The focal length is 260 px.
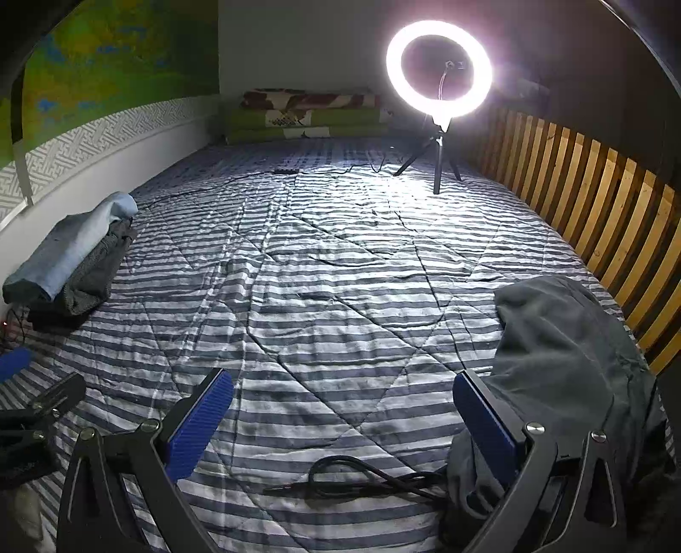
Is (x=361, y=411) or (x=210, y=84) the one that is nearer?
(x=361, y=411)

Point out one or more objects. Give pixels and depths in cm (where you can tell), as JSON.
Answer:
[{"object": "grey garment", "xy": [566, 353]}, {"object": "striped bed", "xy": [341, 277], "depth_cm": 34.2}]

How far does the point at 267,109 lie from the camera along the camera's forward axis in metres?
1.064

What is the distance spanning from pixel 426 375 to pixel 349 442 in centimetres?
9.6

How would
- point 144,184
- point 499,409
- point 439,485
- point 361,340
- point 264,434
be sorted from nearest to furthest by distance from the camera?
1. point 499,409
2. point 439,485
3. point 264,434
4. point 361,340
5. point 144,184

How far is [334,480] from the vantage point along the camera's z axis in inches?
6.58

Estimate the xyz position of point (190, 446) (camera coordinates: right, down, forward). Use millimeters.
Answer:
(-46, 48, 63)

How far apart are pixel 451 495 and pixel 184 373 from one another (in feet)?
0.886

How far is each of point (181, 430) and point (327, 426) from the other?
0.162 m

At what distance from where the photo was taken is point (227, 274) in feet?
1.161

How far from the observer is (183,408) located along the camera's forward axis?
70 mm

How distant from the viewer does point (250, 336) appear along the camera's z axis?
0.272 metres

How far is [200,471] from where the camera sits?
162 millimetres

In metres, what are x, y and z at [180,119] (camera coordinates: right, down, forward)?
(-0.820, -0.896, 0.966)

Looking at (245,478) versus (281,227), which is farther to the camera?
(281,227)

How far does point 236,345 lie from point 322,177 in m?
0.524

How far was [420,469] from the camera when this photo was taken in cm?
17.0

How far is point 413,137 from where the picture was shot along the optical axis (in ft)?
3.587
